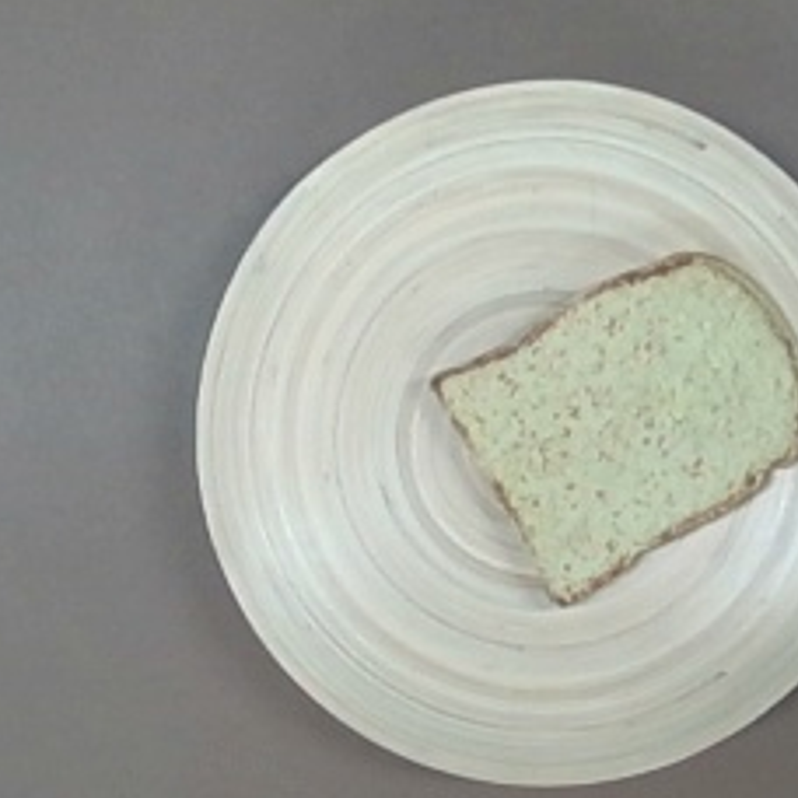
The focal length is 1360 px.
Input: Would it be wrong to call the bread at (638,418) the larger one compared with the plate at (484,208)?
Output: yes
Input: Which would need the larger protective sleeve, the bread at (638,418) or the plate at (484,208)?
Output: the plate
